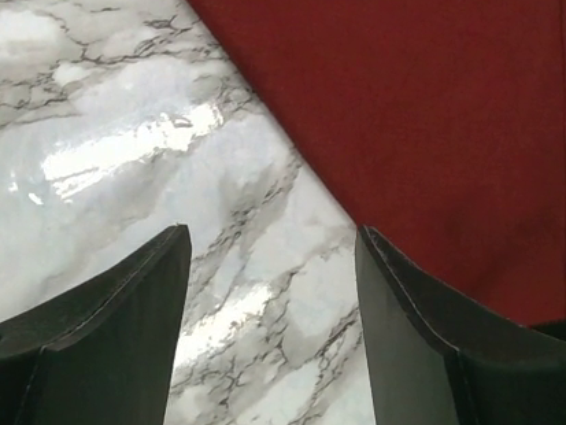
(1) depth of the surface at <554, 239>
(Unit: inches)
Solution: 17 in, roughly.
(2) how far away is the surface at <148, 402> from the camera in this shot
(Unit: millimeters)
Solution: I'd estimate 112 mm.
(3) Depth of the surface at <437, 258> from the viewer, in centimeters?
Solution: 36 cm from the camera.
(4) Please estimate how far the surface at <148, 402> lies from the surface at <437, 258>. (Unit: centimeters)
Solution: Close to 28 cm.
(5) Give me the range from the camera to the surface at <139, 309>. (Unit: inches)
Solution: Roughly 4 in.
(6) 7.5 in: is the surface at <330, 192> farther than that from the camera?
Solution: Yep.
